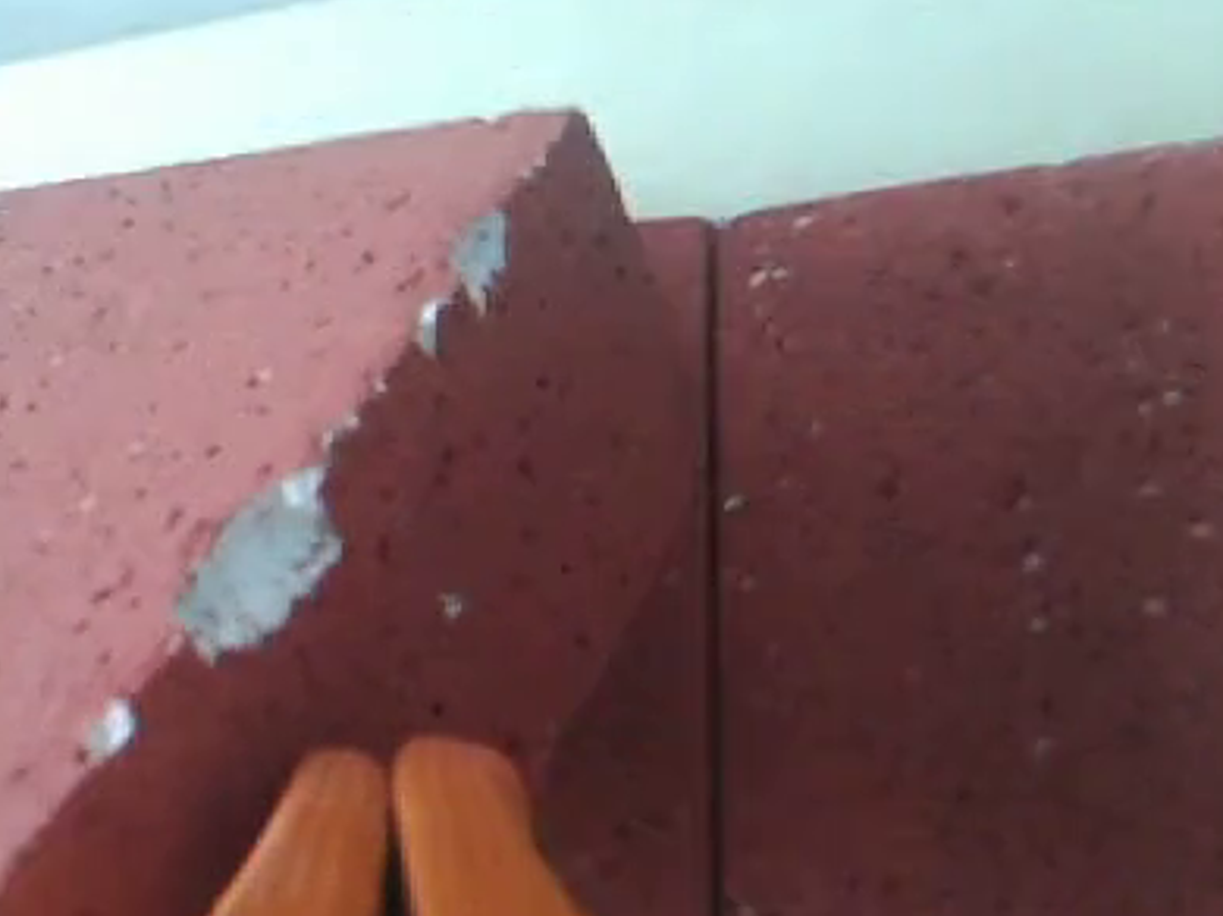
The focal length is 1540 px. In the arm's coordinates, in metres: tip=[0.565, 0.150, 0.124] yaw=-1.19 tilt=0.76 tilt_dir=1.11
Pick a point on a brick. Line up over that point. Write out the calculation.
Brick: pixel (1070, 478)
Spot straight below the gripper: (793, 816)
Error right in the image ≈ 0.036 m
Error up in the image ≈ 0.043 m
Image right, in the arm's axes = (cos(yaw), sin(yaw)) = (cos(-1.19), sin(-1.19)) = (0.372, -0.928)
Image up, in the arm's axes = (-sin(yaw), cos(yaw)) = (0.928, 0.372)
Move = error right × image right + error up × image up = 0.036 × (0.372, -0.928) + 0.043 × (0.928, 0.372) = (0.053, -0.017) m
New position = tip + move = (0.565, 0.150) + (0.053, -0.017) = (0.618, 0.133) m
Distance to move = √(0.053² + (-0.017)²) = 0.056 m
Lined up before the move (within 0.02 m)? 0.056 ≥ 0.02, so no
